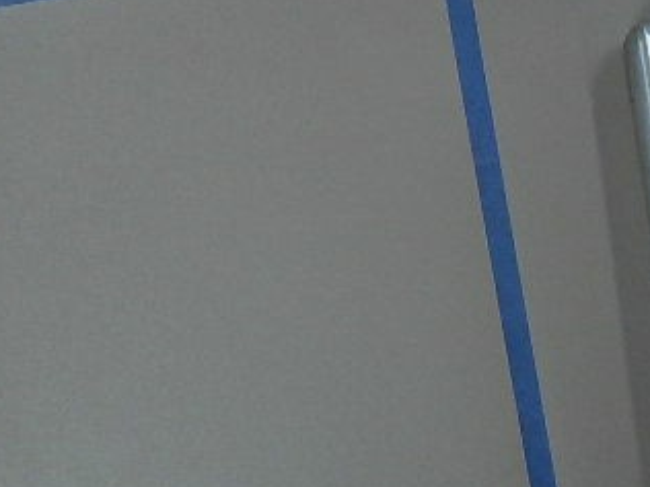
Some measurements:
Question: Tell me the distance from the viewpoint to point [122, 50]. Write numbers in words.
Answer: Thirty-six centimetres

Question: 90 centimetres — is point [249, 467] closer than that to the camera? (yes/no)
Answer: Yes

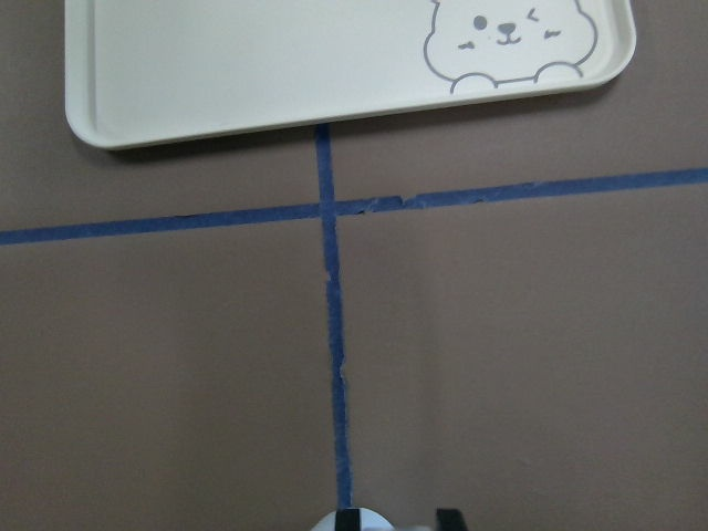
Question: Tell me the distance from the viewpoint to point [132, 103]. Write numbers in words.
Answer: Thirty-six centimetres

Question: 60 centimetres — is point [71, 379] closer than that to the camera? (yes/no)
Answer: Yes

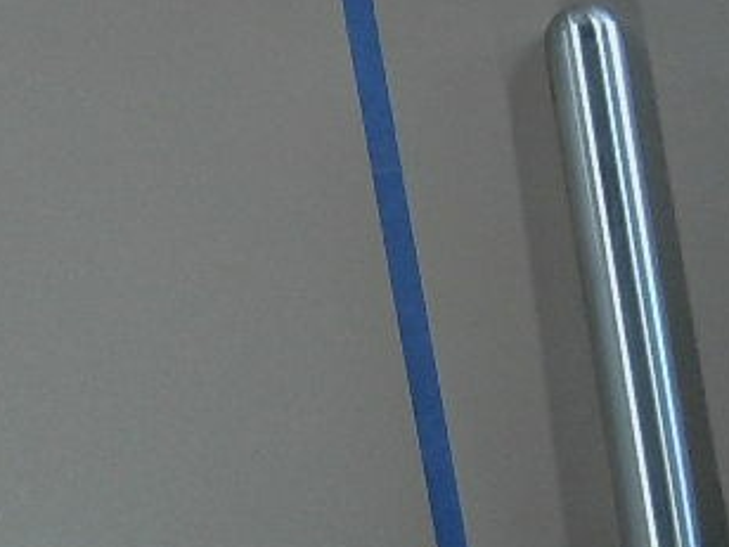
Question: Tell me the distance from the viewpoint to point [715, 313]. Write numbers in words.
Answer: Thirty-seven centimetres

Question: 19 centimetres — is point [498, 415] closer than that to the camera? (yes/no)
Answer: No

